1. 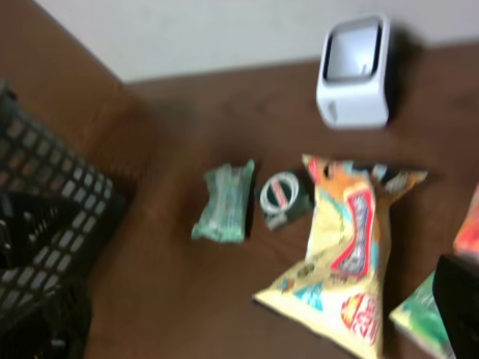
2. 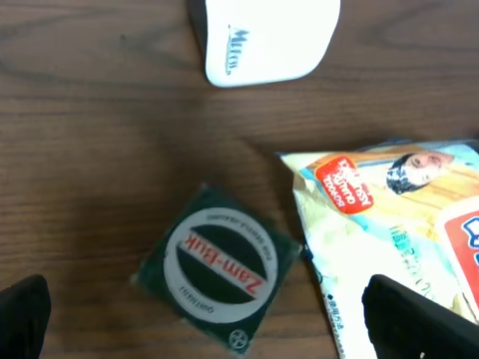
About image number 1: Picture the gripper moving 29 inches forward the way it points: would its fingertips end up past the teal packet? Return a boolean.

true

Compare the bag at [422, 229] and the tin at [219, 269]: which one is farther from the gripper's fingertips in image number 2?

the bag

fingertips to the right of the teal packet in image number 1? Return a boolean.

true

